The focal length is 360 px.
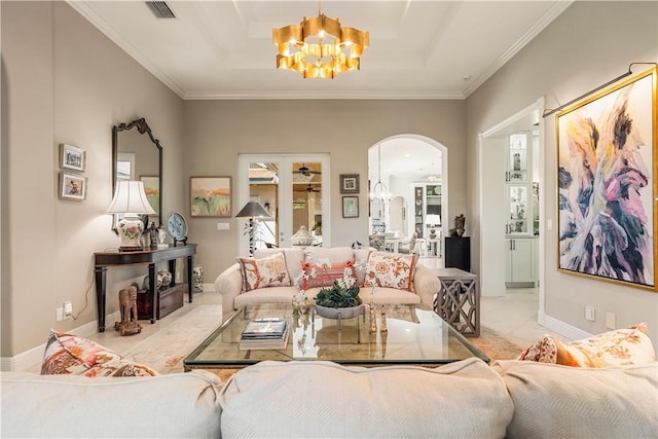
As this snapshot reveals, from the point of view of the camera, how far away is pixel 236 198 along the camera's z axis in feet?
19.3

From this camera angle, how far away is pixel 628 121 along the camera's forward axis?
8.74 ft

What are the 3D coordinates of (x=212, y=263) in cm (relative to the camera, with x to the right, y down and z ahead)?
(-188, 71, 588)

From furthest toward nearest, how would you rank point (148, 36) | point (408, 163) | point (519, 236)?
1. point (408, 163)
2. point (519, 236)
3. point (148, 36)

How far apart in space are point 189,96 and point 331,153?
2.44m

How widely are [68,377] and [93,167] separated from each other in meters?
3.65

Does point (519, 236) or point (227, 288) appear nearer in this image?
point (227, 288)

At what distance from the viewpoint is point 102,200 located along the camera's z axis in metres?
3.83

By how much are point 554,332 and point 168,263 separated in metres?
4.76

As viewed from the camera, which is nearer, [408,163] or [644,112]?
[644,112]

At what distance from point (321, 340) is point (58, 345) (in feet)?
4.66

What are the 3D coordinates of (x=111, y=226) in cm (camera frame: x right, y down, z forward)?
(-238, 8, 398)

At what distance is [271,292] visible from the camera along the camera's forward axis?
3.39 m

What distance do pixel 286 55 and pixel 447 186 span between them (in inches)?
143

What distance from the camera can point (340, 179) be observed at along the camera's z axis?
587cm

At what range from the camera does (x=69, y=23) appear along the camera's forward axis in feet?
11.0

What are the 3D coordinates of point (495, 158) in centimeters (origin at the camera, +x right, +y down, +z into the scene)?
(240, -88, 526)

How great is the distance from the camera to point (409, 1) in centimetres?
361

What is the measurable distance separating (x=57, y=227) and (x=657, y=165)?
4645 millimetres

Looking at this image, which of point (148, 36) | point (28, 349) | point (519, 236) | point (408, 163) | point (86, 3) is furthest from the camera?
point (408, 163)

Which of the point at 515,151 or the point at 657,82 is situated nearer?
the point at 657,82

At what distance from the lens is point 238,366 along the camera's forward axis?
1.76 m

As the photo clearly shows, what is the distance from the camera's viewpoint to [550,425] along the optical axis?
2.14 feet
